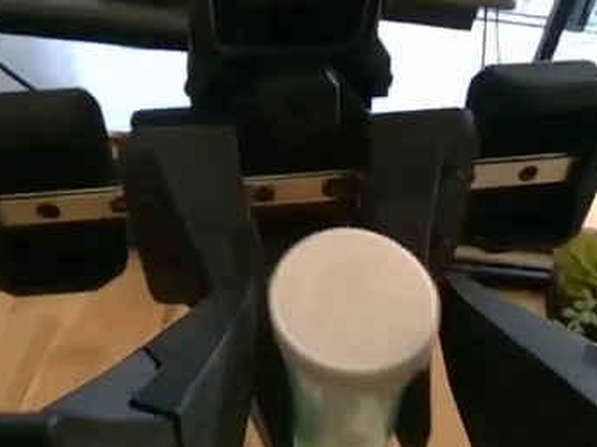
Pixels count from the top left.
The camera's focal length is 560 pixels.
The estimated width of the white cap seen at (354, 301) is 1.0 in.
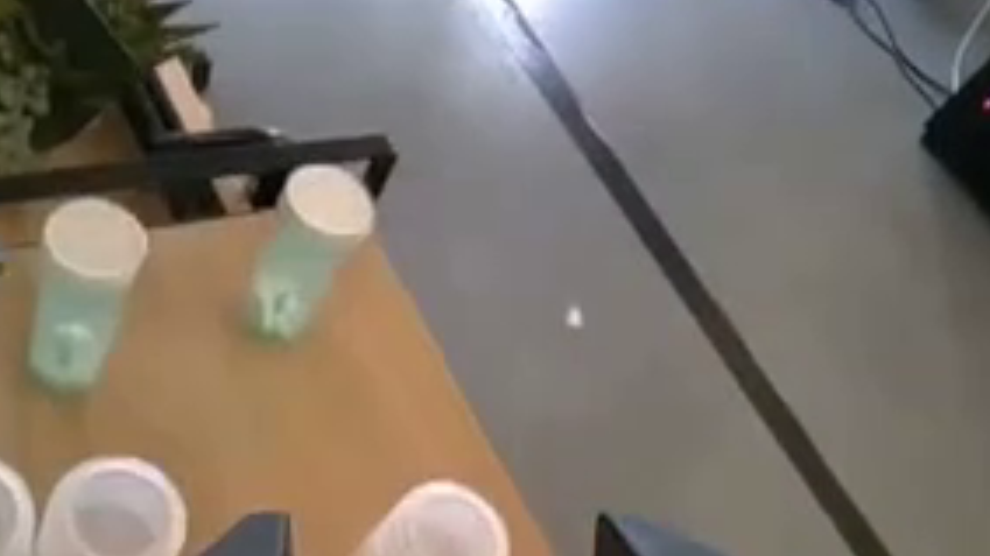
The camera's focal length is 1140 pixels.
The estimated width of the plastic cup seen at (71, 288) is 1.0 in.
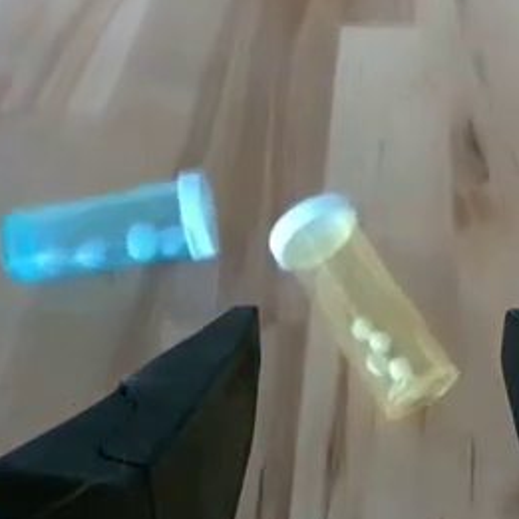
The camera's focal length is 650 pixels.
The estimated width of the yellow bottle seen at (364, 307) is 1.0 in.
